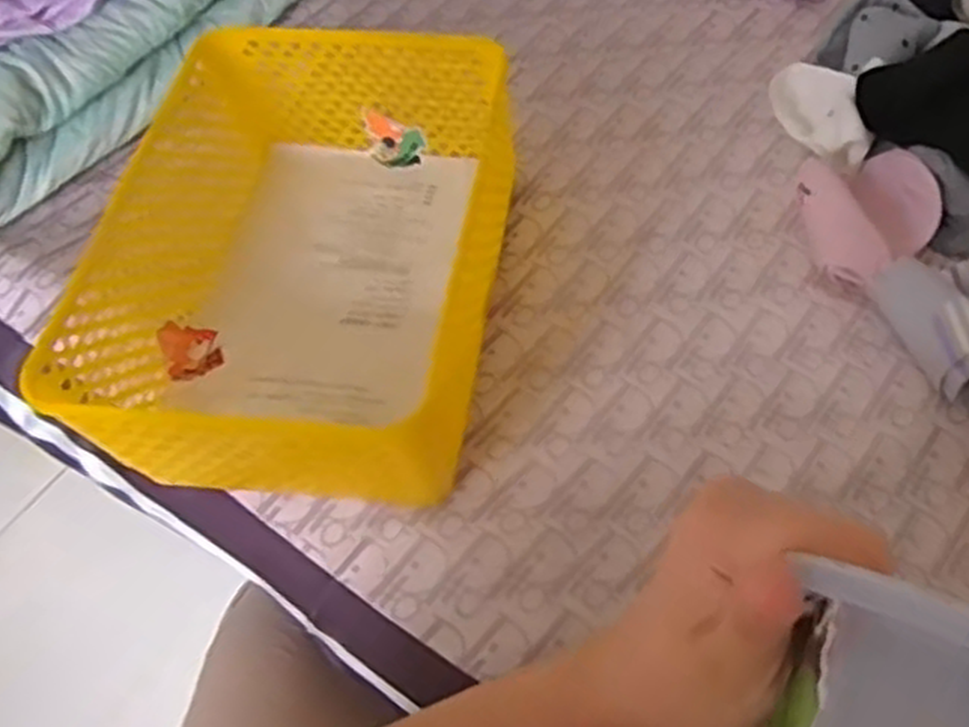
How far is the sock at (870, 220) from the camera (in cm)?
57.5
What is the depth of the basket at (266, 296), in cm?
54.6
